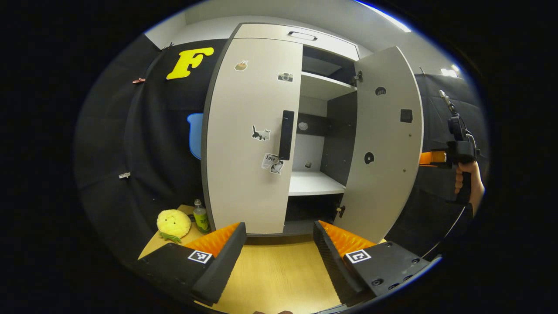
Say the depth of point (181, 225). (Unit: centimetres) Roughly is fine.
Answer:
About 47 cm.
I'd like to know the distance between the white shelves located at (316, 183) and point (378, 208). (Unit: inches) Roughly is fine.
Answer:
About 11 in.
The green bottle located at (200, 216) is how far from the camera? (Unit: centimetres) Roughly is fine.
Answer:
About 50 cm.
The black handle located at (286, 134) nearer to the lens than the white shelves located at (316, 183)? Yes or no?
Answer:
Yes.
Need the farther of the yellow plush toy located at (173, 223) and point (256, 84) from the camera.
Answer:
The yellow plush toy located at (173, 223).
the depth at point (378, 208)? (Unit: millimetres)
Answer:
About 310 mm.
